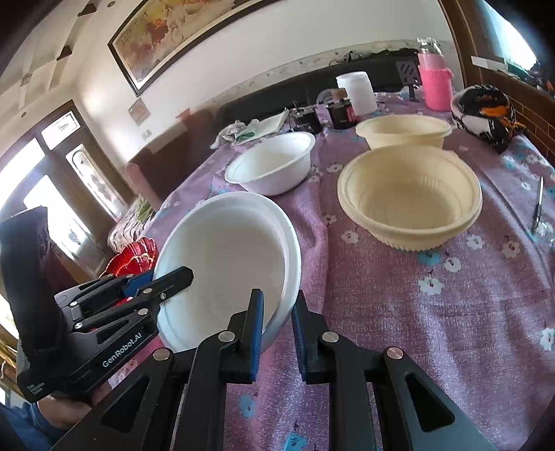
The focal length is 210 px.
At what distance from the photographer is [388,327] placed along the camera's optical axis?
13.3cm

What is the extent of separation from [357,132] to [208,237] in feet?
0.84

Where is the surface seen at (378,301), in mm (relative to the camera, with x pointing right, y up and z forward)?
(84, -50, 150)

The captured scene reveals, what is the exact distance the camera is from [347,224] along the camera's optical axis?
0.22 meters

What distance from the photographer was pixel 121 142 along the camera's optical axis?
7.470ft

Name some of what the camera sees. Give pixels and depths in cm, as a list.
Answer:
- white foam bowl [225,257]: 18.8 cm

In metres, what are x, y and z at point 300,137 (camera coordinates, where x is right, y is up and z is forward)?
(0.044, 0.172, 0.326)

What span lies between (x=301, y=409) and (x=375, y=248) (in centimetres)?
15.4

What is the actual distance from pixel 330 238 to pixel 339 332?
0.10 m

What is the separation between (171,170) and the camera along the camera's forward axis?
4.612ft

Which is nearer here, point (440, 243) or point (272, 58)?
point (440, 243)

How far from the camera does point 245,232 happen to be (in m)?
0.18

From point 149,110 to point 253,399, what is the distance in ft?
9.11

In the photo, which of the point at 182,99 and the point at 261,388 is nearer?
the point at 261,388

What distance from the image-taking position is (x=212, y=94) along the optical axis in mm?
1623

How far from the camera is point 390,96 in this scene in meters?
0.46

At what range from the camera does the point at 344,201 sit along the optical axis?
0.18 metres

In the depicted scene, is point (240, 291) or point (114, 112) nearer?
point (240, 291)
